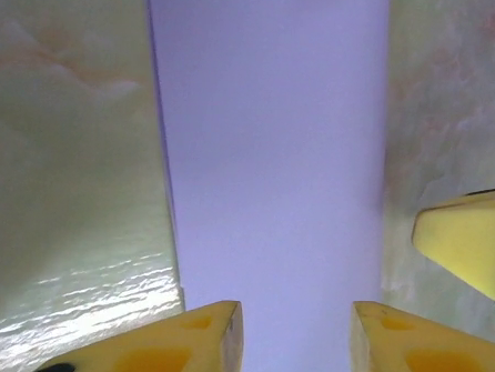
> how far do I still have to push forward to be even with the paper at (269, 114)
About 65 mm
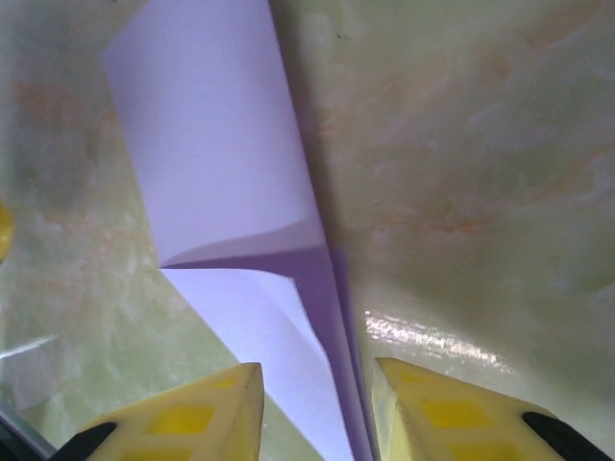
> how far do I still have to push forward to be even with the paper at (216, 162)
About 78 mm
